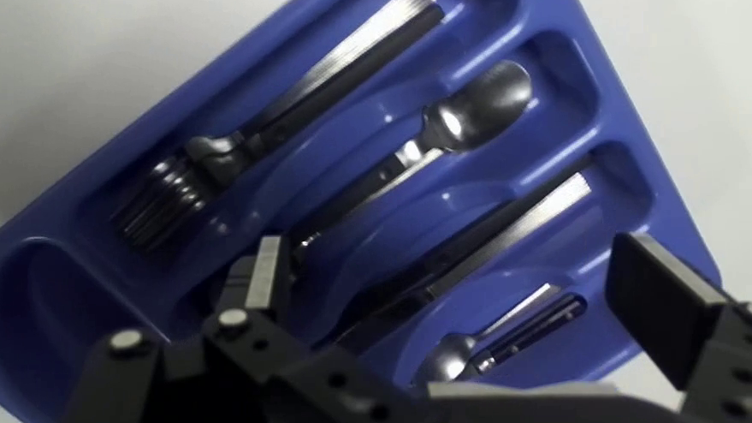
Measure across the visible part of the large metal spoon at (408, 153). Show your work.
Actual span ~ 12.4 cm
Edges: (327, 203), (530, 80)
Span in pixels = sqrt((530 - 327)**2 + (203 - 80)**2) = 237 px
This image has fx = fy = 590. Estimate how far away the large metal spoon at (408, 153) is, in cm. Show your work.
Depth = focal length * actual span / span in pixels = 590 * 12.4 / 237 = 30.9 cm
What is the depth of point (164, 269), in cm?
30.2
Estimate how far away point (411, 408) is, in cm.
8.4
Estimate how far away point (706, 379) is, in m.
0.091
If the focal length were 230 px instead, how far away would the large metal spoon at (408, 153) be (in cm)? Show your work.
Depth = focal length * actual span / span in pixels = 230 * 12.4 / 237 = 12.0 cm
